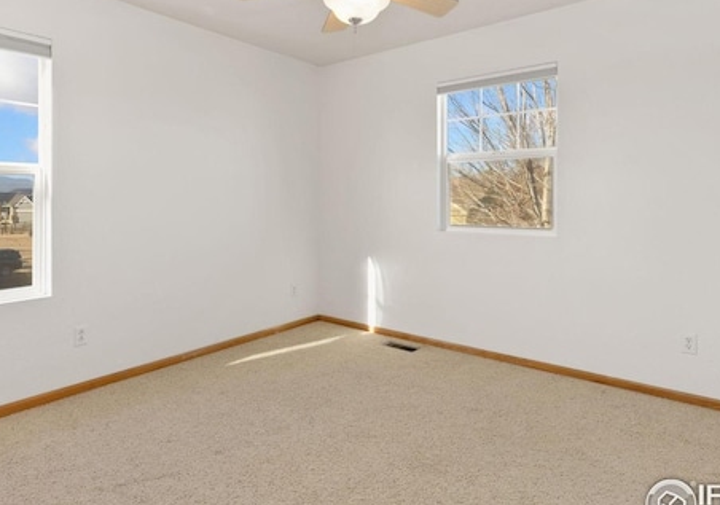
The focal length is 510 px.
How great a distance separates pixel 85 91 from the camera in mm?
3070

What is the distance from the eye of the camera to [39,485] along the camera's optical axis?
6.98ft

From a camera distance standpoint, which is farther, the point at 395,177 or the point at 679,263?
the point at 395,177

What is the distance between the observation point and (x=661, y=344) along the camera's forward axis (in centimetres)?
329

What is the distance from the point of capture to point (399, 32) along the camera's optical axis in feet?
12.8

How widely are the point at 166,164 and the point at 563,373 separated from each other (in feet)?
10.4

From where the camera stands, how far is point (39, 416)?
9.21 ft

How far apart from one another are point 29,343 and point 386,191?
2.92 m

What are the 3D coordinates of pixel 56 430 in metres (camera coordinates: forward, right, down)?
(2.64, -1.59, 0.93)

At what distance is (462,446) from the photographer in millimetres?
2594

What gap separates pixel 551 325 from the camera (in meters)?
3.72

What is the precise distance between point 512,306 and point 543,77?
1.68 metres

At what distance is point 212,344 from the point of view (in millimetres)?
4046

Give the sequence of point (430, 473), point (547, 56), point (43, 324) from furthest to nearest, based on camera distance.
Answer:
point (547, 56), point (43, 324), point (430, 473)

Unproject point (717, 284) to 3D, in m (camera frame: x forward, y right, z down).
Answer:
(3.07, 2.06, 0.17)

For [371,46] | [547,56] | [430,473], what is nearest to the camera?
[430,473]

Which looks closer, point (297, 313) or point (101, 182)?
point (101, 182)

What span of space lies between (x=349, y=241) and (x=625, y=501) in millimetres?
3102

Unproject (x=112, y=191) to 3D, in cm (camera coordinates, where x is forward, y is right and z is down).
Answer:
(327, -166, -41)

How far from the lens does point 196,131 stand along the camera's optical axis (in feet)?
12.4

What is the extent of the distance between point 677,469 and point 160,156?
3.49 meters

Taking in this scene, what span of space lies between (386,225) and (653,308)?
2.11 metres

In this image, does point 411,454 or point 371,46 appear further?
point 371,46
